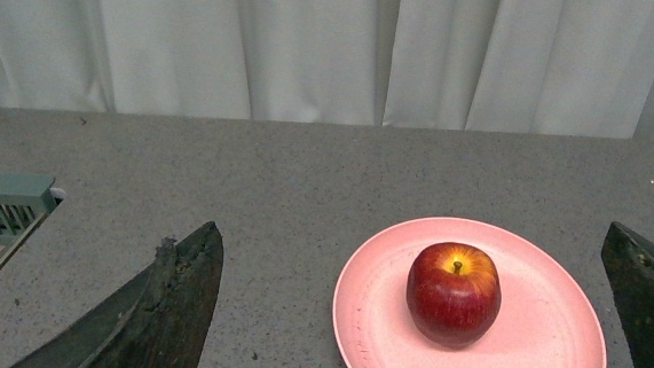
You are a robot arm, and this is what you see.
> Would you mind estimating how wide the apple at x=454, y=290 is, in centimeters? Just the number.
7.4
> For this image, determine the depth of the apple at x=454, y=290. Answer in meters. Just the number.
0.349
